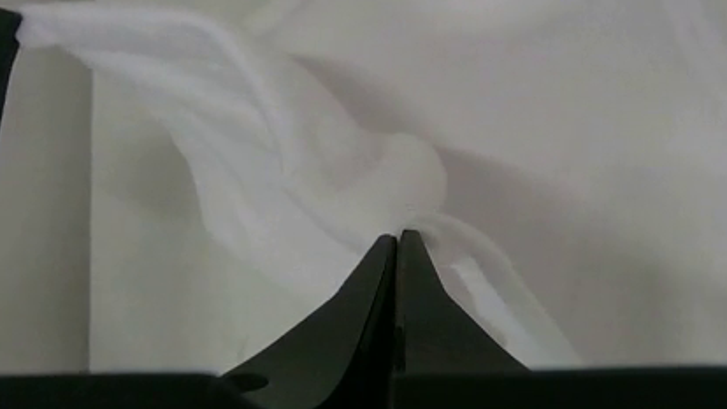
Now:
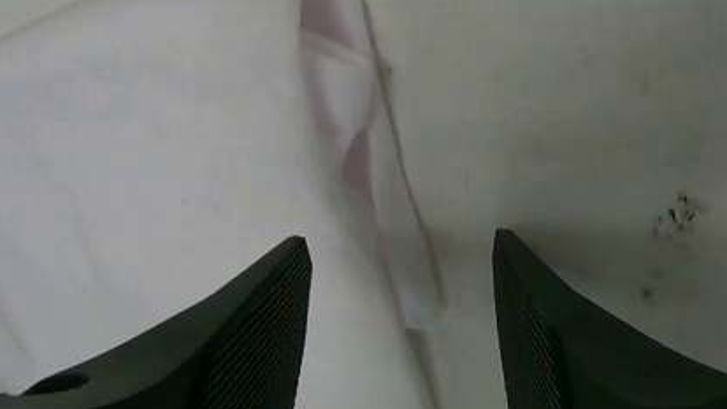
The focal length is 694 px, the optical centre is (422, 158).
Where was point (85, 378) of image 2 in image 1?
on the gripper
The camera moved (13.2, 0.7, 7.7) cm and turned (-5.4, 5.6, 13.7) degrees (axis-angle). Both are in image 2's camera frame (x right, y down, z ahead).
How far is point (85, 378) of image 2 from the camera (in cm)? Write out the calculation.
Match in image 1: it moves with the camera, so can't triangulate
Depth by eye ~ 7.7 cm
